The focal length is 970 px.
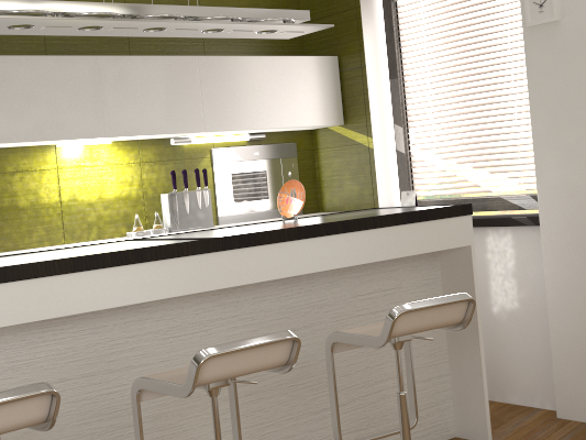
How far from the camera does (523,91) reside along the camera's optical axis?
5308 millimetres

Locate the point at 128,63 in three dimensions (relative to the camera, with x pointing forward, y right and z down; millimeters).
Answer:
(5156, -880, -836)

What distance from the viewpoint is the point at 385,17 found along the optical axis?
6.00 meters

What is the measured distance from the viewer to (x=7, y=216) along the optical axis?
506 centimetres

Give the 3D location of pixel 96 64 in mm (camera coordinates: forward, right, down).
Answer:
(5036, -1027, -812)

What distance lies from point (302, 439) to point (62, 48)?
2525mm

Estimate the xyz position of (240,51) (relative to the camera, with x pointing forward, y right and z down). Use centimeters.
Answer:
(604, -33, -105)

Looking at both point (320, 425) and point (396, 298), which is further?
point (396, 298)

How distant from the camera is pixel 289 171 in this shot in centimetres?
625

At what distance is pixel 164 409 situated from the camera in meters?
3.77

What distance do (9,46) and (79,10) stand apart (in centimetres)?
158

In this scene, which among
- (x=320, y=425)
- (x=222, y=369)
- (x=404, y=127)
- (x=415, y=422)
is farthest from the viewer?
(x=404, y=127)

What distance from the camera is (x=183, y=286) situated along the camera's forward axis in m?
3.60

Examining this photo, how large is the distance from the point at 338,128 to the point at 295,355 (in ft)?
10.6

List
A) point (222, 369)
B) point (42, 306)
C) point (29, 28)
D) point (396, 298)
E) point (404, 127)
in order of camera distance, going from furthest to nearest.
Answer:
point (404, 127)
point (396, 298)
point (29, 28)
point (42, 306)
point (222, 369)

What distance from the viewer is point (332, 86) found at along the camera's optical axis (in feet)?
19.9

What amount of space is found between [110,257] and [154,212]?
2.23 meters

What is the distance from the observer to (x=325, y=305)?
4.31 metres

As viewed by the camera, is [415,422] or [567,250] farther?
[567,250]

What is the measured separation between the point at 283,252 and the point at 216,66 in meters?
1.94

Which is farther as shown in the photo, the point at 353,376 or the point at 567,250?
the point at 567,250

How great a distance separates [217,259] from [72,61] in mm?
1792

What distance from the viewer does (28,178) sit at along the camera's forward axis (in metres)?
5.13
